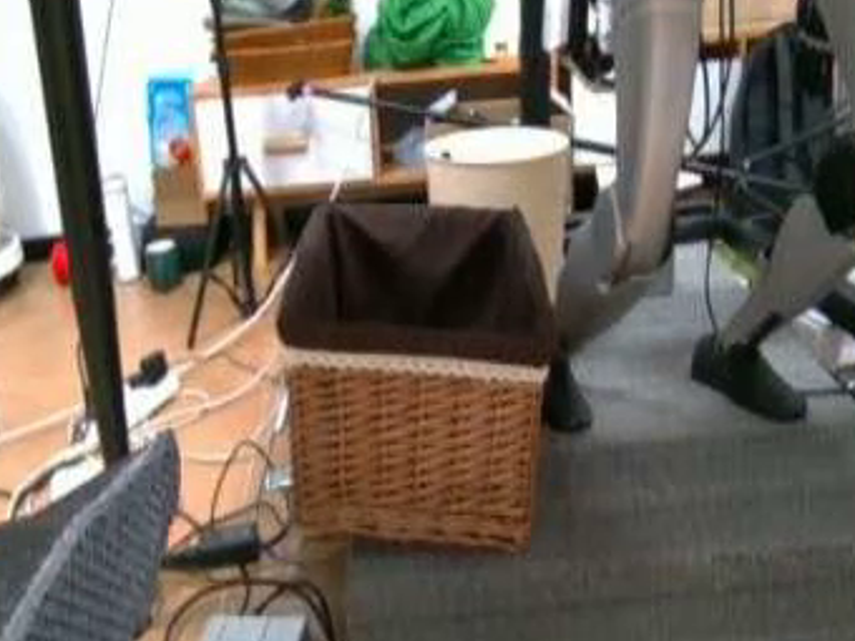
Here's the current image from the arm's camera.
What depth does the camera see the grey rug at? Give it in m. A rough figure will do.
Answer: about 1.00 meters
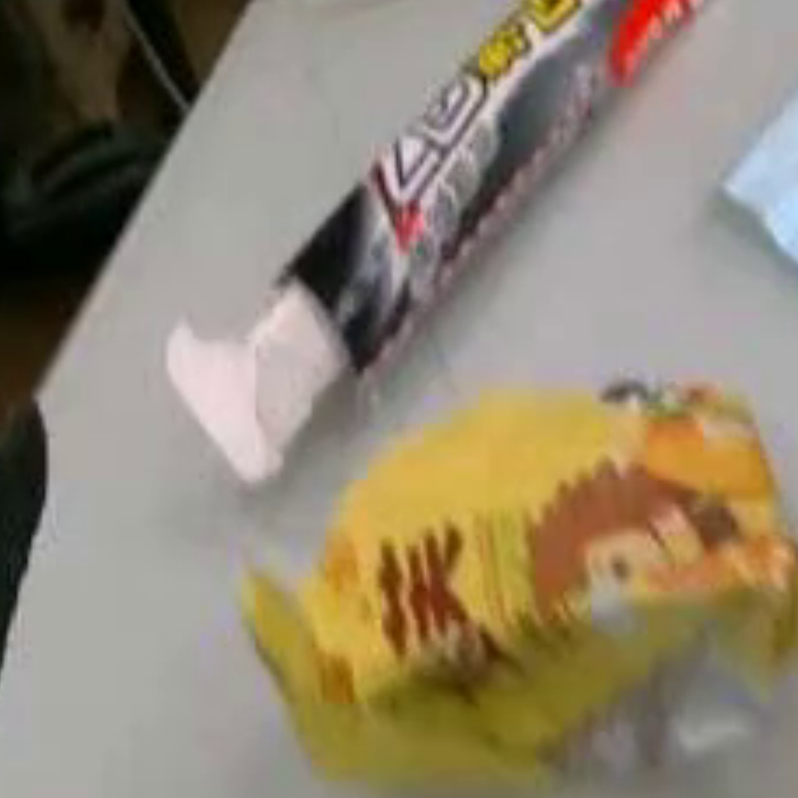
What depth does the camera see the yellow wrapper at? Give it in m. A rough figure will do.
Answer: about 0.20 meters
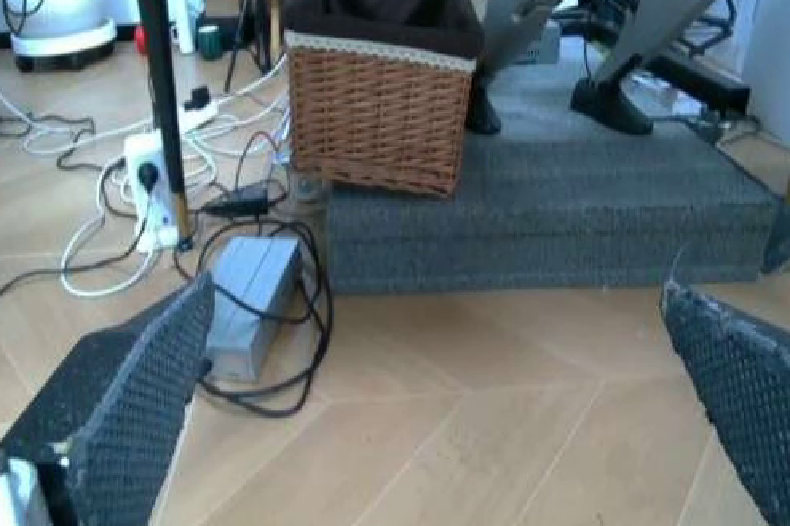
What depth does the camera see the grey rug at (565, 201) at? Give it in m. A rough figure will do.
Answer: about 0.89 meters
